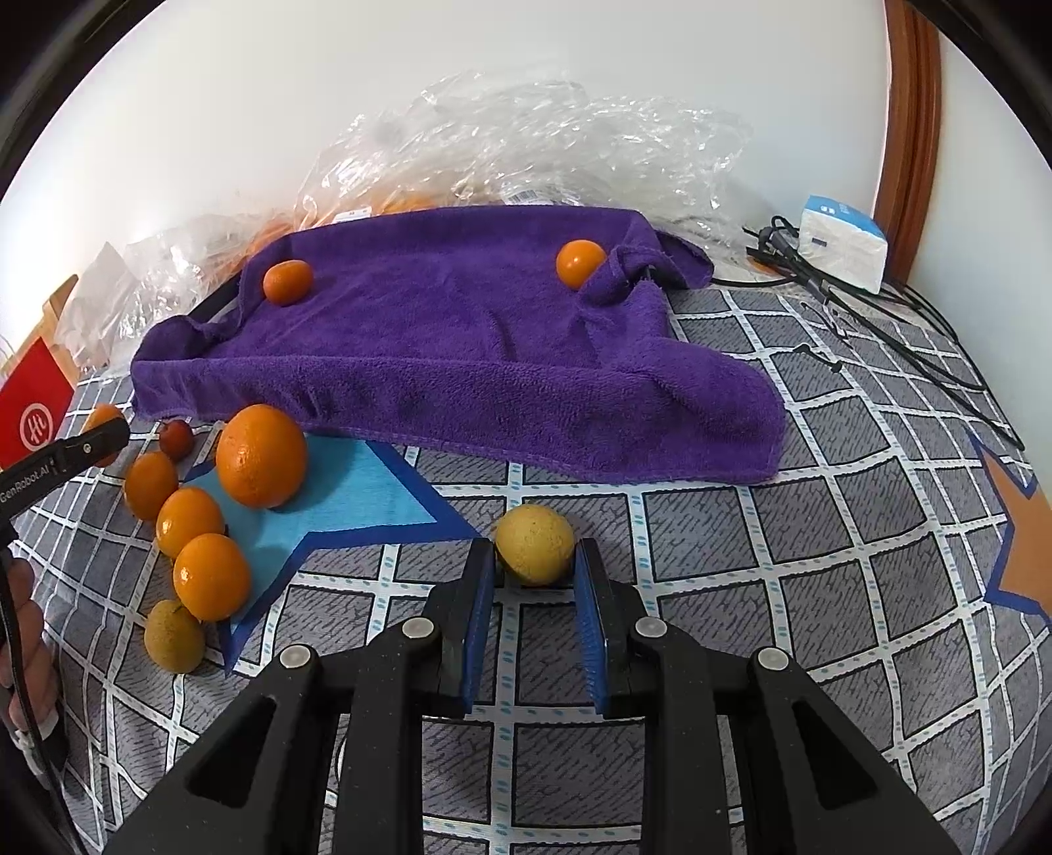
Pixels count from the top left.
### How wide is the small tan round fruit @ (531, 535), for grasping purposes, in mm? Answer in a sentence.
Edge to edge, the small tan round fruit @ (531, 535) spans 24 mm.

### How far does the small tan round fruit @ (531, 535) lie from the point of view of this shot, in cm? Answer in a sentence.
The distance between the lens and the small tan round fruit @ (531, 535) is 10.9 cm.

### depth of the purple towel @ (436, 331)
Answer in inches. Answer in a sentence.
From where the picture was taken, the purple towel @ (436, 331) is about 8.2 in away.

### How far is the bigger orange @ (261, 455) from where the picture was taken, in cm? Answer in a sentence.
From where the picture was taken, the bigger orange @ (261, 455) is about 12.6 cm away.

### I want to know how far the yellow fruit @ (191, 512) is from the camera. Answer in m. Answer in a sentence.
The yellow fruit @ (191, 512) sits 0.116 m from the camera.

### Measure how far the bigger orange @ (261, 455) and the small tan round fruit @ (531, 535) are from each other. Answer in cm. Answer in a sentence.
The bigger orange @ (261, 455) and the small tan round fruit @ (531, 535) sit about 10.4 cm from each other.

